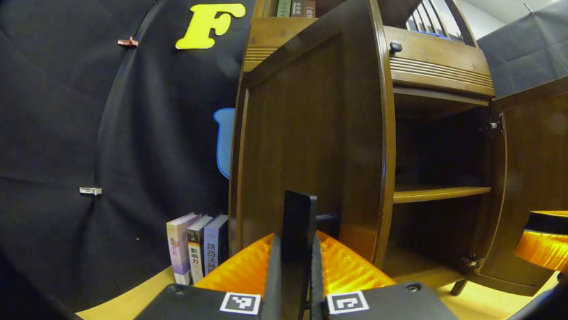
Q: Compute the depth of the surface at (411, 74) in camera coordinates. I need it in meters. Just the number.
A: 0.344
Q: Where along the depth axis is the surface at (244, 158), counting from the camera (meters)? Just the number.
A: 0.362
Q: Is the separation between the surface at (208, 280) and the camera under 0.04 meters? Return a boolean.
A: False
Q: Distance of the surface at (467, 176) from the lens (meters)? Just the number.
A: 0.439
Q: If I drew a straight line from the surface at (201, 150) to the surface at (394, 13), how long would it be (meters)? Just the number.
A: 1.036
